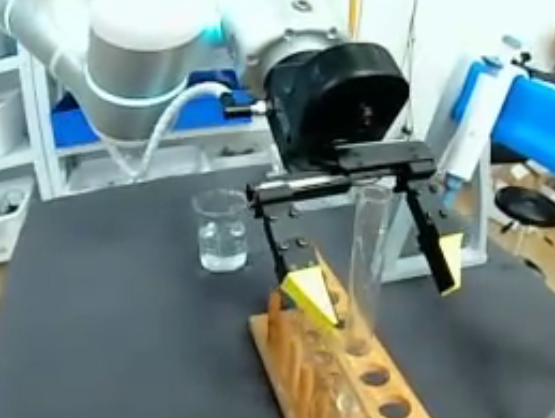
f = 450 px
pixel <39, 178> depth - 179.3 cm
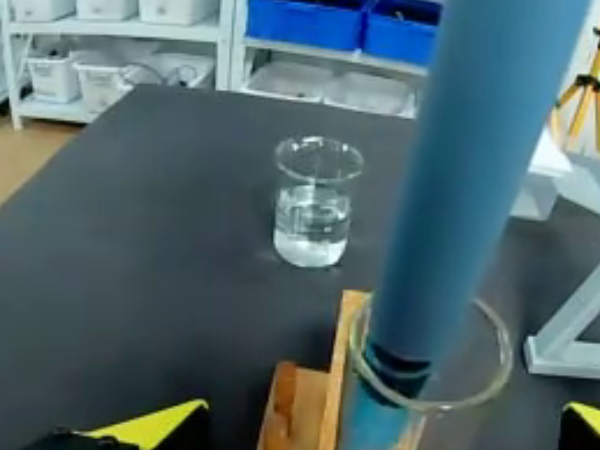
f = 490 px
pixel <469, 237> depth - 6.3 cm
